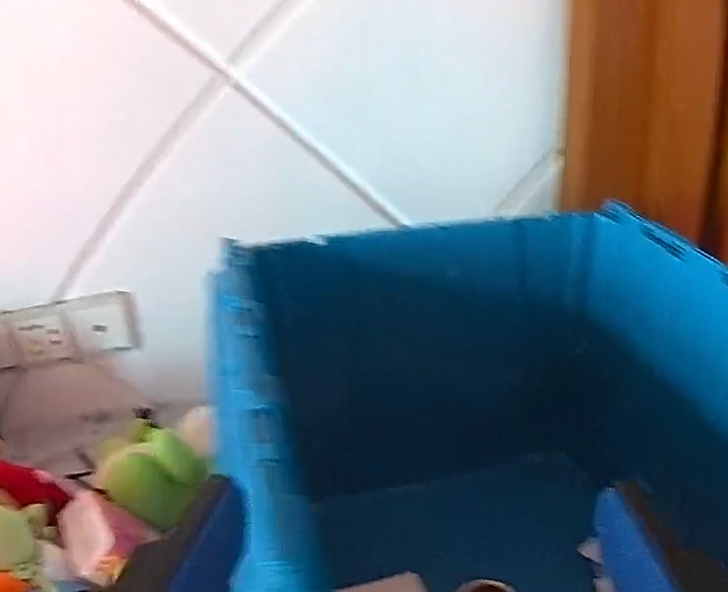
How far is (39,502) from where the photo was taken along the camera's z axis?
535 mm

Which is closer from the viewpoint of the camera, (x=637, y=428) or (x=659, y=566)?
(x=659, y=566)

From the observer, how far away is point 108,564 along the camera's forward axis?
0.428 metres

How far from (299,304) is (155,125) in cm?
31.1

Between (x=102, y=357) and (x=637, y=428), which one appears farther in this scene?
(x=102, y=357)

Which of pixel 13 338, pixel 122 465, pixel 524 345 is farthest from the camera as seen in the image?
pixel 13 338

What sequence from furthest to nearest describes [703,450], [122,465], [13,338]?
[13,338], [122,465], [703,450]

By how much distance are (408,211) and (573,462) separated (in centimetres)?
38.9

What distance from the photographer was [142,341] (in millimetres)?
771

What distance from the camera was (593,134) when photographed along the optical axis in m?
0.713

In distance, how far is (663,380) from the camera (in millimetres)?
504

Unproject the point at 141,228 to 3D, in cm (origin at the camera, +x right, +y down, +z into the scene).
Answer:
(-27.6, -8.5, 71.5)

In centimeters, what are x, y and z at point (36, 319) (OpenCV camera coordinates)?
(-42.8, 2.5, 70.6)

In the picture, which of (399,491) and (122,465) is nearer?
(122,465)

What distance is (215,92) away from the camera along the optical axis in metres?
0.678

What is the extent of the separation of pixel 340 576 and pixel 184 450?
193mm

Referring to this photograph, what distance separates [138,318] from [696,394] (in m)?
0.655

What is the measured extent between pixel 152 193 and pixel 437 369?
402mm

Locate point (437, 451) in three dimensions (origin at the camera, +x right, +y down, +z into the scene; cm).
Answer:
(7.8, 16.7, 63.5)

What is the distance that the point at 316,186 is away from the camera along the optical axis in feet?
2.498

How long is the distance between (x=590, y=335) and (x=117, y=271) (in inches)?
22.44

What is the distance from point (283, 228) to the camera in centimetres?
77.1

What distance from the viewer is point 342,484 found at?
0.622 meters
